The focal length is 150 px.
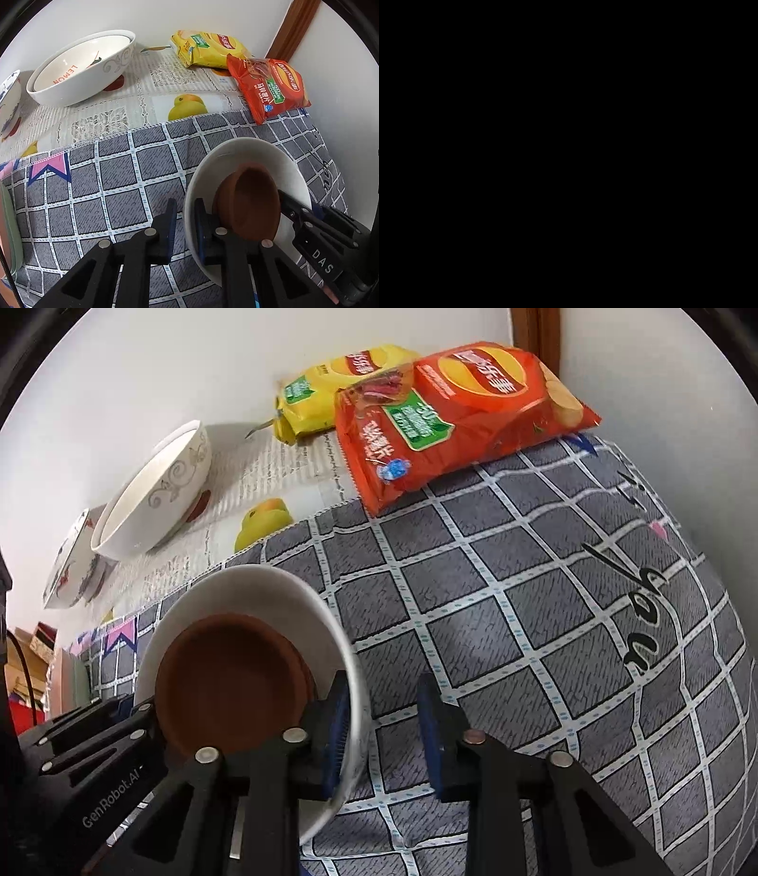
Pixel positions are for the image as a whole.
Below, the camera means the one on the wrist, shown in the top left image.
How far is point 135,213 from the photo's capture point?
12.8 cm

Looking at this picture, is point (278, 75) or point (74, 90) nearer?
point (74, 90)

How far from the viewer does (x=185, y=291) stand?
0.312ft

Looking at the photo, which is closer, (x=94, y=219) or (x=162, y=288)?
(x=162, y=288)

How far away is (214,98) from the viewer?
0.691 ft

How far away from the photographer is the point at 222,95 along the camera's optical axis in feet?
0.717

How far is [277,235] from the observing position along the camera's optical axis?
0.116 m

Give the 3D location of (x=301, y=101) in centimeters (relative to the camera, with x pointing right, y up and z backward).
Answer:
(21.7, 10.6, -21.8)

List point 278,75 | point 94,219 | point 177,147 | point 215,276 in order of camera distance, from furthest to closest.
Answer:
point 278,75
point 177,147
point 94,219
point 215,276

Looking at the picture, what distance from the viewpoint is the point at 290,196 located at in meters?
0.120

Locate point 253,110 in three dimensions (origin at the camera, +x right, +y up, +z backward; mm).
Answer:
(88, 62, -189)

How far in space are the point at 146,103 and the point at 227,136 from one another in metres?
0.113

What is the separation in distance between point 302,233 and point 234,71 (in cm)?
22.5

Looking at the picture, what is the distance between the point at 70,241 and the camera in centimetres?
9.7

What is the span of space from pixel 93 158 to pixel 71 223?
0.253ft

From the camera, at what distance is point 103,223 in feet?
0.382

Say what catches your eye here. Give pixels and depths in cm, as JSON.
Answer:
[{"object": "white bowl", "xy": [273, 156], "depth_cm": 12.4}, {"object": "grey checked cloth", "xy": [110, 190], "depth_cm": 13.1}, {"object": "brown dish", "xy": [254, 202], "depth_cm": 12.1}]

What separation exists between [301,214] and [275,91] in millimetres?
180
